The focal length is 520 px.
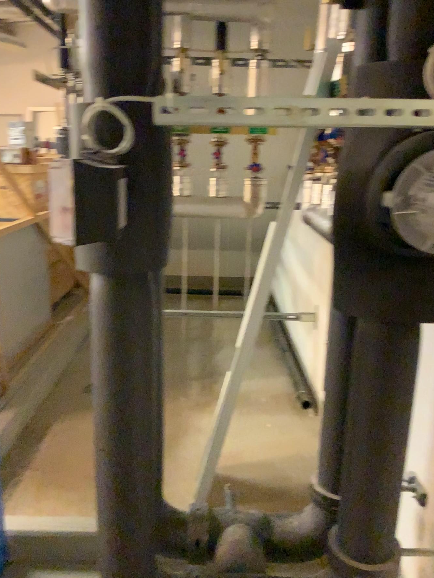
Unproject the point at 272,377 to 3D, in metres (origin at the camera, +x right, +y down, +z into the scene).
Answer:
(0.39, 0.62, 3.64)

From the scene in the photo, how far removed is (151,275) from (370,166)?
0.55 metres

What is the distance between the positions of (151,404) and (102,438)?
14cm

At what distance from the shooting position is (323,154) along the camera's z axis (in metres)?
2.03

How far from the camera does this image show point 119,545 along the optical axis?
4.40 feet

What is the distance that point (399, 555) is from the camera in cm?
161

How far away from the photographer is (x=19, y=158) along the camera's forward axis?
14.5 feet

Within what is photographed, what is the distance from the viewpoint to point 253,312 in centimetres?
211

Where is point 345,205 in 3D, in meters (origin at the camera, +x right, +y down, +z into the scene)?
(0.27, -0.18, 1.08)

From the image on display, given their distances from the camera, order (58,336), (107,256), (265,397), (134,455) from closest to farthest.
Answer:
(107,256), (134,455), (265,397), (58,336)

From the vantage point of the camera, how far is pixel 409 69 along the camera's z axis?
3.35ft

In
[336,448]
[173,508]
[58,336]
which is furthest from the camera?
[58,336]

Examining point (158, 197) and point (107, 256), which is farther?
point (158, 197)

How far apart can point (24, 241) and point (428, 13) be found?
3739mm

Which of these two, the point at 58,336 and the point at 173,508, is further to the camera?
the point at 58,336

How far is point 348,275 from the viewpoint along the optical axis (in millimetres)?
1138

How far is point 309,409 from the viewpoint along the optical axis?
3267 millimetres

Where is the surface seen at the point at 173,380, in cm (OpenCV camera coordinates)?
(-30, 63, 359)

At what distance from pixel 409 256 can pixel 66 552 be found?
172 cm

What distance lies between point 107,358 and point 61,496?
4.83 ft

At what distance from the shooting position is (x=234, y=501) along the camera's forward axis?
2322 mm

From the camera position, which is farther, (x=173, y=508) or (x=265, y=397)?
(x=265, y=397)

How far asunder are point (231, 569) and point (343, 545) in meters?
0.35
